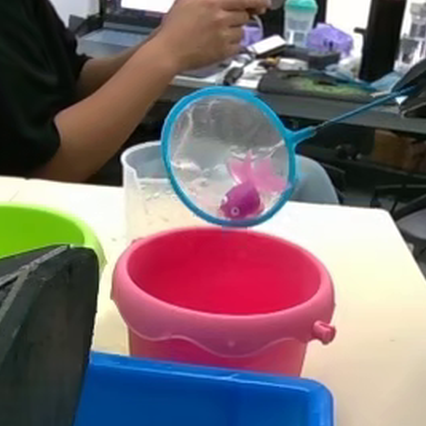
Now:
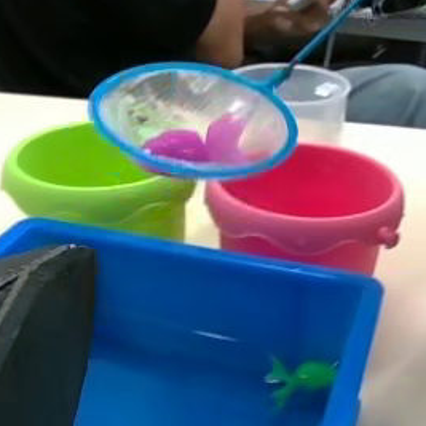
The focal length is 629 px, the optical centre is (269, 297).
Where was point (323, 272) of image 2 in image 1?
[259, 378]
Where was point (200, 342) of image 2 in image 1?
out of view
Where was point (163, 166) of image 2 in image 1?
hidden
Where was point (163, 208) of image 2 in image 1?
hidden
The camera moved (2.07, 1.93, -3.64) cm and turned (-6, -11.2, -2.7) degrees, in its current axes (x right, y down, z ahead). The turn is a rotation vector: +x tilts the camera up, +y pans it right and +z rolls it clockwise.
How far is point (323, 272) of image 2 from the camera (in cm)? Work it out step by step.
Same point in image 1: (259, 378)
Lens distortion: small
Without the rotation = (259, 378) rotated by (6, 11.2, 2.7) degrees = (381, 315)
Shift in x = 381 - 323 = 58 px
Pixels from centre = 381 - 269 = 112 px
Depth = (focal length × move right - pixels from centre × move ahead) / shift = (629 × 2.07 - 112 × (-3.64)) / 58 = (1302.03 - (-407.68)) / 58 = 1709.71 / 58 = 29.5 cm
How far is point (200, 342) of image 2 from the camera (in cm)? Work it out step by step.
Same point in image 1: out of view, so can't triangulate
Depth ≈ 33.1 cm
